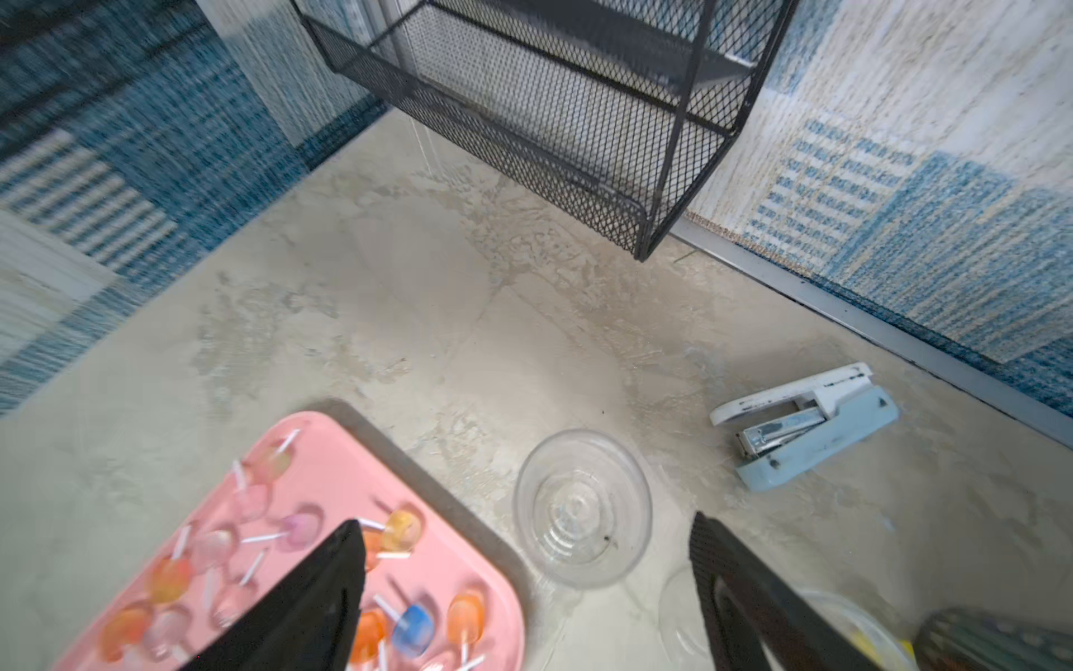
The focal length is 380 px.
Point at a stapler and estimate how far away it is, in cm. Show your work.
Position in the image: (844, 409)
Edges: (741, 450), (872, 384)
Apparent size = sqrt((872 - 741)**2 + (450 - 384)**2) = 147 px
Real size ~ 9.4 cm
Depth = focal length * real size / apparent size = 380 * 9.4 / 147 = 24.3 cm
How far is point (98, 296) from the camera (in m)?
0.37
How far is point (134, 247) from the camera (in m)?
0.37
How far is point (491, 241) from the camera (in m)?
0.35
